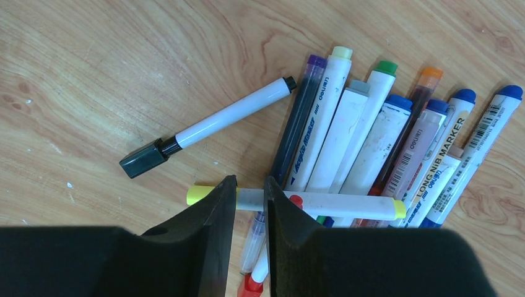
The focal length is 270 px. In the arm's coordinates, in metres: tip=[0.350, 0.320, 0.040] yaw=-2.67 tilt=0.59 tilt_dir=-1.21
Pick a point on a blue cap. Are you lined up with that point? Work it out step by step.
Blue cap: pixel (396, 100)
Going straight down, the gripper lands at: (248, 171)
Error right in the image ≈ 0.081 m
Error up in the image ≈ 0.045 m
Image right, in the arm's axes = (cos(yaw), sin(yaw)) = (cos(-2.67), sin(-2.67)) = (-0.891, -0.454)
Image up, in the arm's axes = (-sin(yaw), cos(yaw)) = (0.454, -0.891)
Move = error right * image right + error up * image up = 0.081 * (-0.891, -0.454) + 0.045 * (0.454, -0.891) = (-0.052, -0.077) m
Target = tip + move = (0.350, 0.320) + (-0.052, -0.077) = (0.298, 0.243) m
Length of the move = sqrt((-0.052)^2 + (-0.077)^2) = 0.093 m
Lined up (within 0.02 m)? 0.093 >= 0.02, so no
